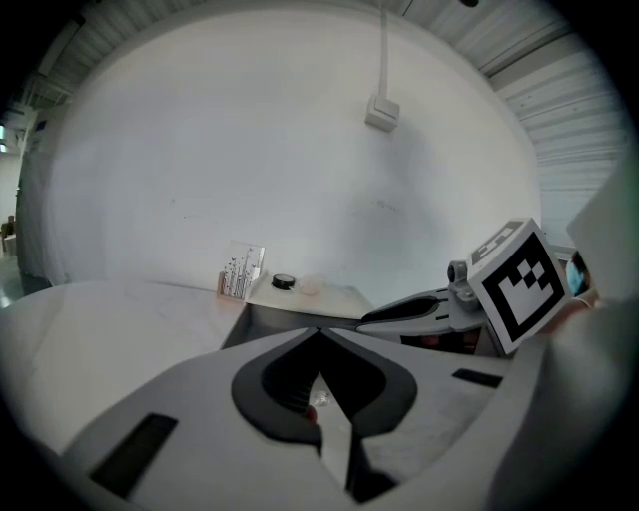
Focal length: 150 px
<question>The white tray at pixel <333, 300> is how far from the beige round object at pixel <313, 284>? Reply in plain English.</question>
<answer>~5.4 cm</answer>
